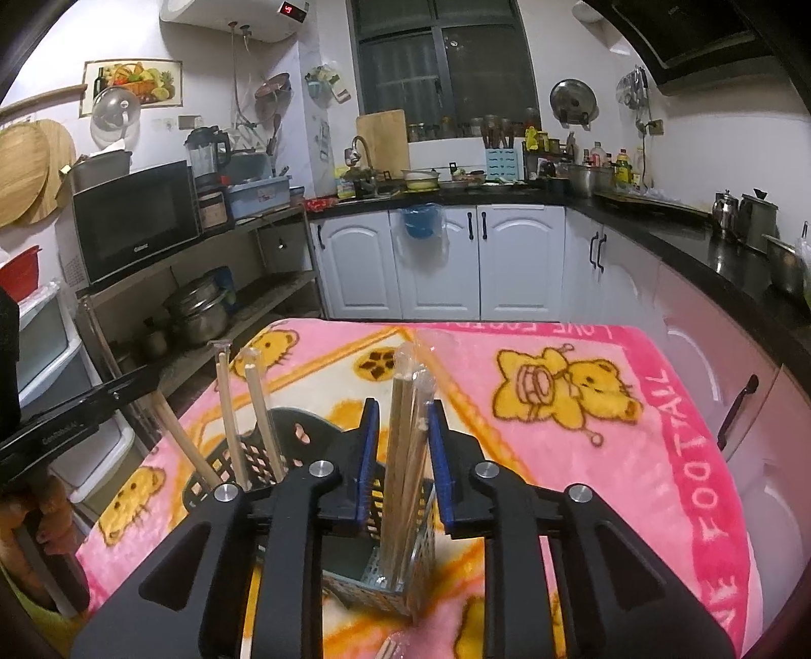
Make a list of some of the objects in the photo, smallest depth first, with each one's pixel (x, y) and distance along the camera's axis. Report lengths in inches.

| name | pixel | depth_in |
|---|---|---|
| blender | [208, 148] | 34.2 |
| stainless steel pot | [189, 299] | 34.8 |
| stainless steel pot | [210, 321] | 37.4 |
| stainless steel pot | [585, 180] | 43.2 |
| blue plastic bin | [257, 197] | 46.8 |
| metal pot lid | [572, 101] | 48.6 |
| blue plastic bin | [425, 221] | 51.6 |
| wooden cutting board | [385, 133] | 65.1 |

